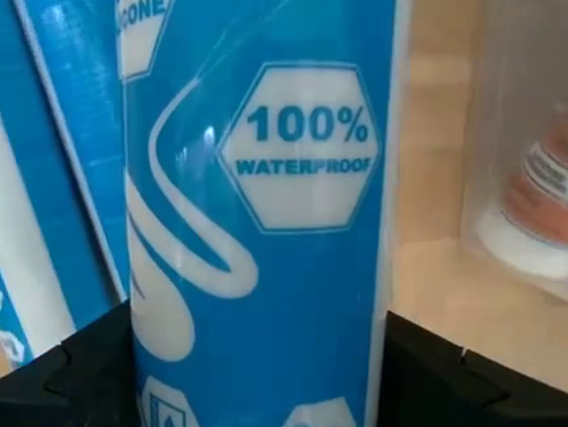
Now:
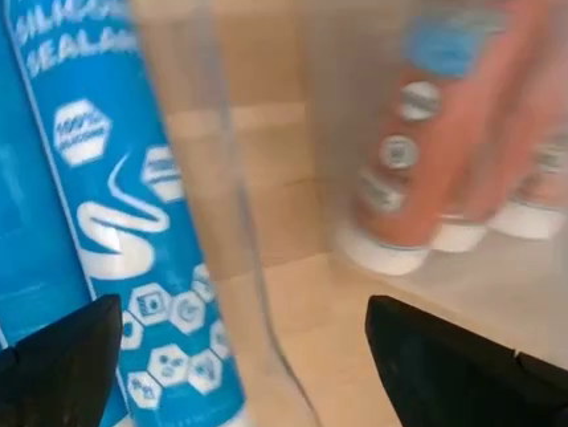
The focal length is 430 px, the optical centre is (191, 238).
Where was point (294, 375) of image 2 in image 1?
hidden
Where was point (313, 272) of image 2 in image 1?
[435, 258]
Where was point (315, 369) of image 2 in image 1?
hidden
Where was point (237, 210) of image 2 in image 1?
hidden
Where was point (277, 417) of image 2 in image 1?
hidden
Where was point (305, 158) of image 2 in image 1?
[454, 126]
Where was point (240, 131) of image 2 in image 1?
hidden
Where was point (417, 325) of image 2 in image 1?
on the gripper
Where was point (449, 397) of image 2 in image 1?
on the gripper
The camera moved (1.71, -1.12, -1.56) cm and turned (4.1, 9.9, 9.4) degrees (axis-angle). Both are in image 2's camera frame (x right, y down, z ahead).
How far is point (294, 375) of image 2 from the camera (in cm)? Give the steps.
In image 1: hidden, so can't triangulate
Depth by eye ≈ 26.8 cm
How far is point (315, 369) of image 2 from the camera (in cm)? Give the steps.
In image 1: hidden, so can't triangulate
Depth by eye ≈ 27.3 cm
